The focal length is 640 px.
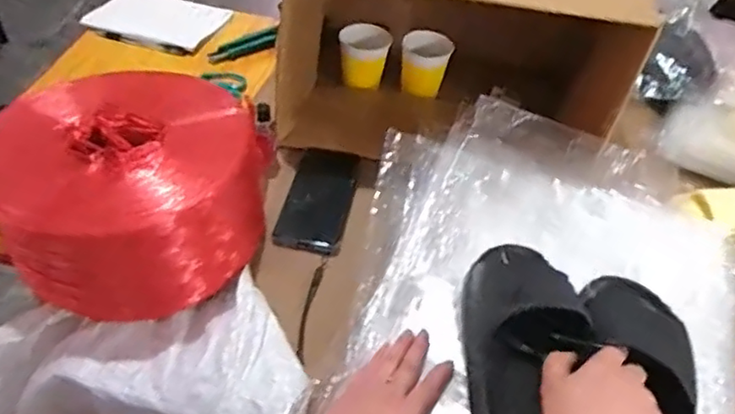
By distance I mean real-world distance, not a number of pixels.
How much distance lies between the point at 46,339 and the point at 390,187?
0.380 meters

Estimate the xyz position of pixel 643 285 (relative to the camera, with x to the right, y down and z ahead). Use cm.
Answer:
(29.7, 8.5, 68.8)

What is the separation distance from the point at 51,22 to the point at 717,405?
2650 millimetres

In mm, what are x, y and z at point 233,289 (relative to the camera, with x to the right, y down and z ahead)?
(-134, 82, 643)

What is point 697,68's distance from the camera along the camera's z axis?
986mm

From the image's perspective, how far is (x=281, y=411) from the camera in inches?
22.12

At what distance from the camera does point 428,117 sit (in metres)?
0.942

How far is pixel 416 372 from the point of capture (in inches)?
23.67

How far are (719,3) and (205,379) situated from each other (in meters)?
1.349

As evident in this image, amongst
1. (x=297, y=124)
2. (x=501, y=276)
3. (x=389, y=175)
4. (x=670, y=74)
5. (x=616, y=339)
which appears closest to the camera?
(x=616, y=339)

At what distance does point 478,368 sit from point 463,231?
18.4cm

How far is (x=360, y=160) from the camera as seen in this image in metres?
0.849

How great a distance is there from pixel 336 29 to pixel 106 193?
0.442 metres

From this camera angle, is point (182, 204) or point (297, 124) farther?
point (297, 124)

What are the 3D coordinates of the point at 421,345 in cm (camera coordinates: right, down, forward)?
(5.3, 13.5, 63.0)

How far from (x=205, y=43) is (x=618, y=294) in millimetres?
734

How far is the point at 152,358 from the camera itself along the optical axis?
611mm

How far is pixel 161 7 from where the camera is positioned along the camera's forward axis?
3.501 feet

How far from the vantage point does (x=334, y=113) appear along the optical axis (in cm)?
90.7

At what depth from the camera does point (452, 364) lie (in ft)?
2.012

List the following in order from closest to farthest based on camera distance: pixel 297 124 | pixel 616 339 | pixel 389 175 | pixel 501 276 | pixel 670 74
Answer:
pixel 616 339, pixel 501 276, pixel 389 175, pixel 297 124, pixel 670 74

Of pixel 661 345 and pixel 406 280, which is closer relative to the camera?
pixel 661 345

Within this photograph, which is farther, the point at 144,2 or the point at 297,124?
the point at 144,2
